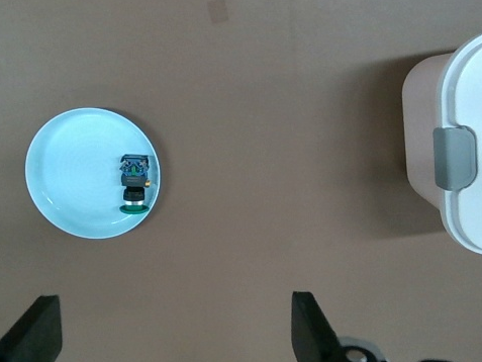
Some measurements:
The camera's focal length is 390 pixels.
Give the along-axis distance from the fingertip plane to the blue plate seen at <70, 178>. 15.2 in
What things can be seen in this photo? A light blue plate with a small dark figure-like object on it, part of a pale container with a grey latch, and dark gripper parts on a brown surface.
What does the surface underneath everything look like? Plain, smooth brown
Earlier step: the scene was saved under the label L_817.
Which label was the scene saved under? L_817
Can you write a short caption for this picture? A gripper's view of a small toy-like object resting on a round plate, with a latched container nearby.
